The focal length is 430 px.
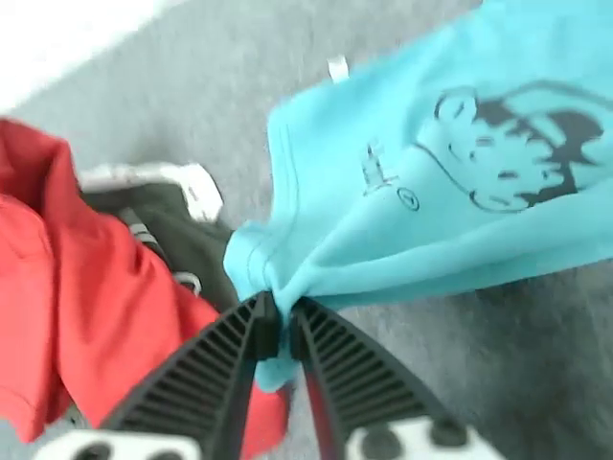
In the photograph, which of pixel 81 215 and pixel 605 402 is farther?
pixel 81 215

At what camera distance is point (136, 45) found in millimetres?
468

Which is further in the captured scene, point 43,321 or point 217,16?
point 217,16

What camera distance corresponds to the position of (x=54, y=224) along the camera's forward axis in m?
0.257

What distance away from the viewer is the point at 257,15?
1.373 ft

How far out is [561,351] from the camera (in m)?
0.243

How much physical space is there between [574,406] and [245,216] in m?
0.248

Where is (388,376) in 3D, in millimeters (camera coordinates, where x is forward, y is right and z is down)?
(94, 18, 31)

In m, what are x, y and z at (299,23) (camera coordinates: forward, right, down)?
(0.396, -0.005, -0.190)

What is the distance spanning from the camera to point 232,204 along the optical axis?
355 mm

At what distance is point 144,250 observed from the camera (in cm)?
27.5

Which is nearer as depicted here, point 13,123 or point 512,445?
point 512,445

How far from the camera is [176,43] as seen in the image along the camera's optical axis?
0.447 meters

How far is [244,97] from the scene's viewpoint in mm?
390

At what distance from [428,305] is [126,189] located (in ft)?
0.850

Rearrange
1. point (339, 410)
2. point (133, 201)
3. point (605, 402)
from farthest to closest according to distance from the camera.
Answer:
1. point (133, 201)
2. point (605, 402)
3. point (339, 410)

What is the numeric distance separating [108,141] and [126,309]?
9.59 inches

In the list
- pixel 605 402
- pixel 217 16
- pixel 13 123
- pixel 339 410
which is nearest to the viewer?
pixel 339 410

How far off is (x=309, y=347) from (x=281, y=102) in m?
0.303

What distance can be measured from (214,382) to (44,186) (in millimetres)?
244

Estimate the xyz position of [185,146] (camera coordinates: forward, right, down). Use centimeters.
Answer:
(39.5, -10.9, -7.8)

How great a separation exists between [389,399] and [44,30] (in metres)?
0.541

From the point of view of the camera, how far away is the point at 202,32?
1.437 ft
